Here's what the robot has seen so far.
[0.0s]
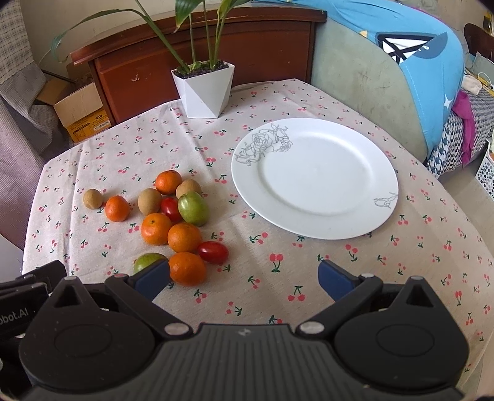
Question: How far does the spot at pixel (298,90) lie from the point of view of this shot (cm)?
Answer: Looks like 42.3 centimetres.

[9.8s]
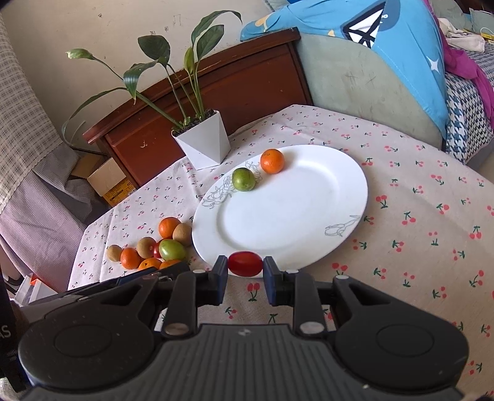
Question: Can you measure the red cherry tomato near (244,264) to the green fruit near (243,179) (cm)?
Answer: It's about 16.4 centimetres.

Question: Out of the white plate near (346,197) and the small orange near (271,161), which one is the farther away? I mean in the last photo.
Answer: I'd go with the small orange.

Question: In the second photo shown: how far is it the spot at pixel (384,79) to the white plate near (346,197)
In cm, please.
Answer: Roughly 22.9 centimetres.

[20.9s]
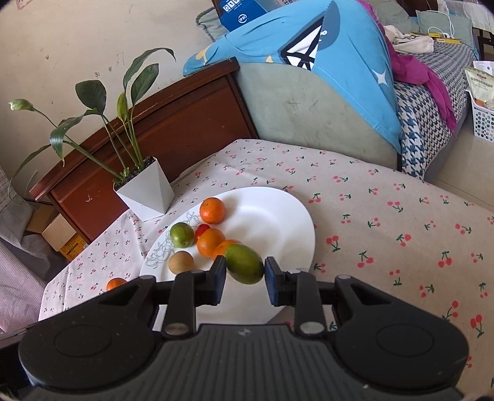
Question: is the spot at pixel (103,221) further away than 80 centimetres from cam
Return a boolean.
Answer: False

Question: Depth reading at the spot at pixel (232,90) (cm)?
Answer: Close to 45.7 centimetres.

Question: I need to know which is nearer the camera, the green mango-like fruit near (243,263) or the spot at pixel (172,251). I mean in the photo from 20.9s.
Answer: It's the green mango-like fruit near (243,263).

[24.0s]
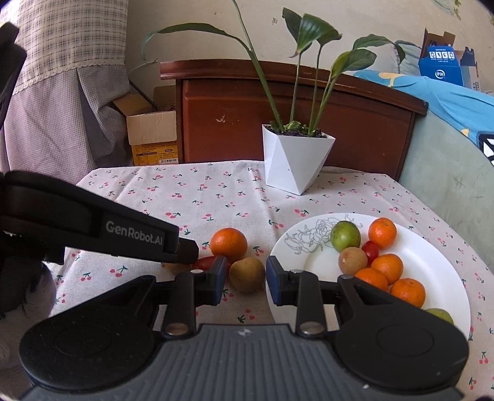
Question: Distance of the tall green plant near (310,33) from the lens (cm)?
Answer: Approximately 12.4 centimetres.

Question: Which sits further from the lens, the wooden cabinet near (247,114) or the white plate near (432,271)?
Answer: The wooden cabinet lies farther out.

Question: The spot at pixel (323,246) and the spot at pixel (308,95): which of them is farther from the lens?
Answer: The spot at pixel (308,95) is the farther one.

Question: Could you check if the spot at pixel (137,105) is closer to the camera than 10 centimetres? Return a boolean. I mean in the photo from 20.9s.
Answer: False

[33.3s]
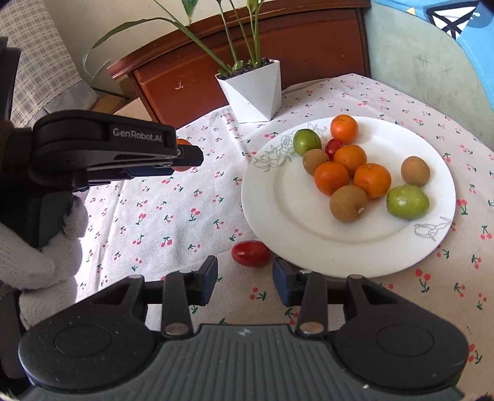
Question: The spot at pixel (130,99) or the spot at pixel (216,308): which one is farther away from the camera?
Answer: The spot at pixel (130,99), I'd say.

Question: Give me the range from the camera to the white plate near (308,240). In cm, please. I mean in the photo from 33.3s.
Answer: 16.8 centimetres.

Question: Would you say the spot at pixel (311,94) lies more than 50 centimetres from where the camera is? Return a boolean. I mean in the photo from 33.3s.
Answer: False

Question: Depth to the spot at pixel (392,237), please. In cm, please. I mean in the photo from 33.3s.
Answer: The camera is 14.3 centimetres from the spot at pixel (392,237).

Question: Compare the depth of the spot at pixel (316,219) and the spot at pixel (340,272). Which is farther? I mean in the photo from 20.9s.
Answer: I think the spot at pixel (316,219).

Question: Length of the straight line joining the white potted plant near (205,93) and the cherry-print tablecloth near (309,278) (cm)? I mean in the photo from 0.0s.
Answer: About 29.8 centimetres, straight-line.

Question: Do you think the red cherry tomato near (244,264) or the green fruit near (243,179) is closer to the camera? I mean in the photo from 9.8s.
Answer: Going with the red cherry tomato.

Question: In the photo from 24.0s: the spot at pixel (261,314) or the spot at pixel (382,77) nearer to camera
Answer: The spot at pixel (261,314), I think.

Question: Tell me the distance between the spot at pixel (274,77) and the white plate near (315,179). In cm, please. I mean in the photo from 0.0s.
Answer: approx 31.4 centimetres

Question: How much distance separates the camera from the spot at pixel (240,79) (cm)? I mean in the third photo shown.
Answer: Around 44.5 centimetres.

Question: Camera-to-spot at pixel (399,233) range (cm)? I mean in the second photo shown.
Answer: I'd say 17.1 centimetres.

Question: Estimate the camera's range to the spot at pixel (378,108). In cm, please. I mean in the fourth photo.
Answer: Depth: 33.9 centimetres.

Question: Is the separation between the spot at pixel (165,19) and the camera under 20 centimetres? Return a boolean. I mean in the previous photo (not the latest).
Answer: False

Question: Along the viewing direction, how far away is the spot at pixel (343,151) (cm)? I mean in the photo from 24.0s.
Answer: Roughly 38.9 centimetres.

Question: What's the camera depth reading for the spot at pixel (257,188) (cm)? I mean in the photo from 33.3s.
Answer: It's roughly 21.7 centimetres from the lens.

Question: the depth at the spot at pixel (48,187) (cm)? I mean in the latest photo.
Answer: It's 9.3 centimetres away.

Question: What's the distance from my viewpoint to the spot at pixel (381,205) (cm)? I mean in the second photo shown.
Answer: Its depth is about 20.1 centimetres.

